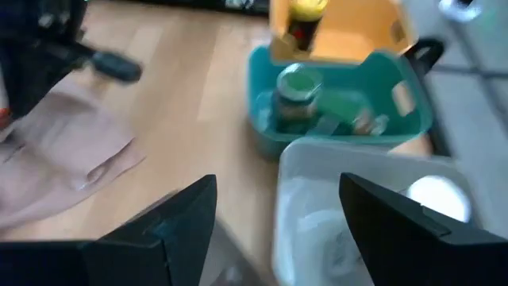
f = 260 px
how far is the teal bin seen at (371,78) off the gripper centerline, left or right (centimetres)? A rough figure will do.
16 cm right or so.
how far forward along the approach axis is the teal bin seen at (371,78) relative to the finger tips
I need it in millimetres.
That'd be 294 mm.
